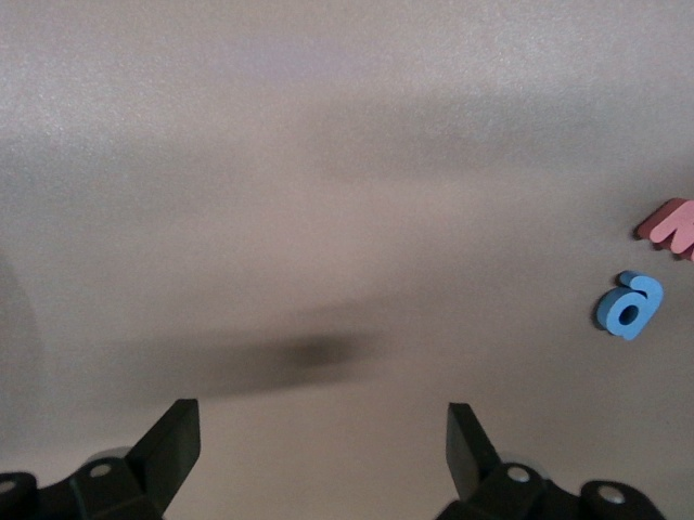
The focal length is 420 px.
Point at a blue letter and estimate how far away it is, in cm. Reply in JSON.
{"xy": [625, 309], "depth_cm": 21.6}
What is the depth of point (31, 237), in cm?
17.3
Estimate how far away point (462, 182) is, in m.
0.186
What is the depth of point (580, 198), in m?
0.195
